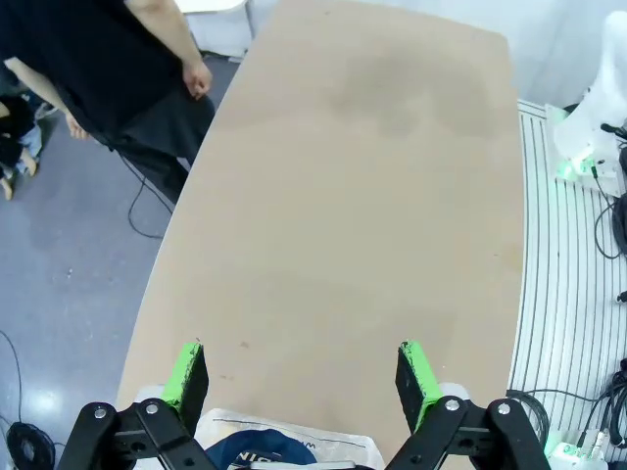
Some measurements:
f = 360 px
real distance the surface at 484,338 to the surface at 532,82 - 98.9cm.
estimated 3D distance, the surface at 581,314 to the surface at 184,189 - 82.1cm.
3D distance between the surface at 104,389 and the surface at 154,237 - 74.9cm.
